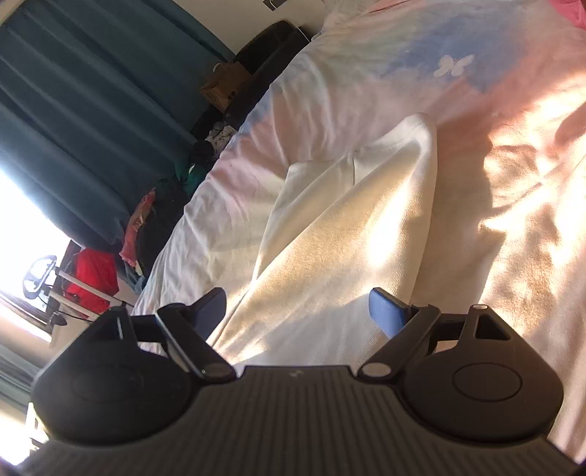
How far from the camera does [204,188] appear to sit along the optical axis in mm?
641

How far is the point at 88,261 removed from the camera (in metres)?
1.049

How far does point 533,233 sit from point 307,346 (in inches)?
8.71

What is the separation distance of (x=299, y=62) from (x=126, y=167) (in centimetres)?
122.3

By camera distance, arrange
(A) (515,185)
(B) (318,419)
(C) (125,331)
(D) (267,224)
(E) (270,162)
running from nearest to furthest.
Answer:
(B) (318,419)
(C) (125,331)
(A) (515,185)
(D) (267,224)
(E) (270,162)

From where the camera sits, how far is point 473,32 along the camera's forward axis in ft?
0.938

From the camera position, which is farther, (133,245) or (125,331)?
(133,245)

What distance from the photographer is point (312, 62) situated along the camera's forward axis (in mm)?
622

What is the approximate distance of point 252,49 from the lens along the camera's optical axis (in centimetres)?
137.6

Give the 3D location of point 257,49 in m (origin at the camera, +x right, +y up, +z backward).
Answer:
(-0.241, 1.053, -1.356)

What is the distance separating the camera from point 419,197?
225 millimetres

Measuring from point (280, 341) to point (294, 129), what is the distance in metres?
0.383

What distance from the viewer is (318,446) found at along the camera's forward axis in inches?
1.40

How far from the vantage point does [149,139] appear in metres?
1.415

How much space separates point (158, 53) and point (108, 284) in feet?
4.697

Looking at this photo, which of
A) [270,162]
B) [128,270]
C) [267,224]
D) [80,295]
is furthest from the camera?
[128,270]

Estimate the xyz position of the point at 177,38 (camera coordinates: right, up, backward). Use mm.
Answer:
(-813, 1275, -1372)

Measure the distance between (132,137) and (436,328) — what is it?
1.735m

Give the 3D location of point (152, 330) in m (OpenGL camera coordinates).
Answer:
(-0.051, -0.036, -0.080)

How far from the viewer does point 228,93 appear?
139.0 centimetres

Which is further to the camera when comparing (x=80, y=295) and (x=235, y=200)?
(x=80, y=295)

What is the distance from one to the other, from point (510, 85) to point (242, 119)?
1028 millimetres

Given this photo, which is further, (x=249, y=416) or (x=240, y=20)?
(x=240, y=20)
